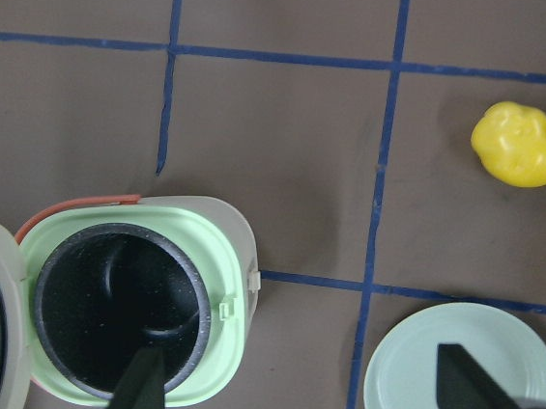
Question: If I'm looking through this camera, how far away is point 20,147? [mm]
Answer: 517

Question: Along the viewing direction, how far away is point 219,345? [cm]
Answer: 35.7

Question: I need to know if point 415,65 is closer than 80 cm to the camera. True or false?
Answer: true

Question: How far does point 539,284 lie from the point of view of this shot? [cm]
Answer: 48.2

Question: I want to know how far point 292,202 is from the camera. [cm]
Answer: 49.6

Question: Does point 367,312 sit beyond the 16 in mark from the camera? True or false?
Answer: true

